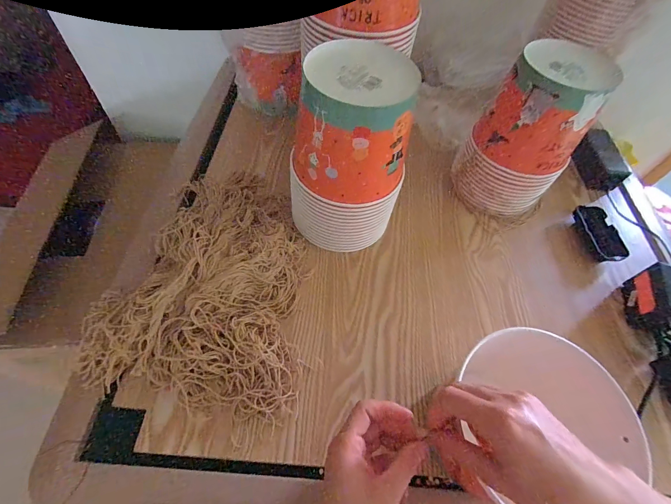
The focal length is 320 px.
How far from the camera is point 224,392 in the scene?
0.379 metres

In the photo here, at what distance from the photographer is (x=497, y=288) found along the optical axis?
1.636 ft

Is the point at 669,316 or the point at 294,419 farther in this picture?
the point at 669,316

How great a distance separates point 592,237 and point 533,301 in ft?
0.579

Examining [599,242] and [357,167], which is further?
[599,242]

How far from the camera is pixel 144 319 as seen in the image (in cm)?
38.1

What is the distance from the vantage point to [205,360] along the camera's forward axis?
37.9 centimetres

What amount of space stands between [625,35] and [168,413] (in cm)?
90.8

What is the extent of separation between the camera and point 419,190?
1.950ft

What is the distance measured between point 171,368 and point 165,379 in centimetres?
1.4

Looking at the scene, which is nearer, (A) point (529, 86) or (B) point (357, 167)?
(B) point (357, 167)

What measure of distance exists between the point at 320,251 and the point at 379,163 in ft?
0.593

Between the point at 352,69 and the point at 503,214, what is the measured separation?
0.363 metres

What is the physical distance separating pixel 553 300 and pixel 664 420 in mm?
182

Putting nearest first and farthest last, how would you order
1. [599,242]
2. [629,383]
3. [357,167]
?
[357,167], [629,383], [599,242]

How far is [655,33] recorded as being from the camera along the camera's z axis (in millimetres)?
1116

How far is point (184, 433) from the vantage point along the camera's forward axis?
1.196 feet

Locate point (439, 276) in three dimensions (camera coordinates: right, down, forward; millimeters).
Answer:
(162, 38, 504)

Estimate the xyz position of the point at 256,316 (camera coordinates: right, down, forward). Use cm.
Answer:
(-9.9, 8.1, 40.6)

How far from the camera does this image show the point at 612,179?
0.598 m

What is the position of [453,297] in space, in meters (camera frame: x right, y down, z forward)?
(0.177, 0.068, 0.485)

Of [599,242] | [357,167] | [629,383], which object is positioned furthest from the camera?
[599,242]

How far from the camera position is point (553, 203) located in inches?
22.94
